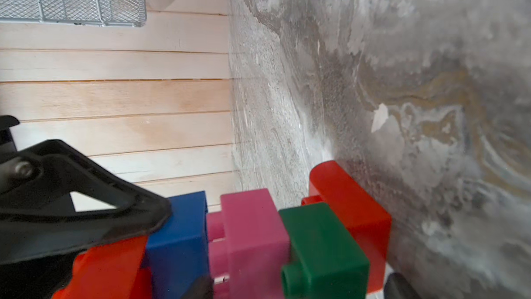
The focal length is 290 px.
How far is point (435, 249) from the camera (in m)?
0.09
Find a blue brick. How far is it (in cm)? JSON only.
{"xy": [178, 229], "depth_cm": 10.2}
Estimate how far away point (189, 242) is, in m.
0.10
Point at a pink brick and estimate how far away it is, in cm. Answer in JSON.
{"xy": [253, 252], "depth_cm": 8.2}
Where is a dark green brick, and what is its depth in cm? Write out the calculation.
Location: (325, 283)
Edge pixels: (281, 284), (367, 284)
Size in pixels = 367 − 281 = 86 px
Real size ≈ 2.3 cm
Depth = focal length × real size / size in pixels = 290 × 2.3 / 86 = 7.8 cm
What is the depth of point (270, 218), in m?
0.09
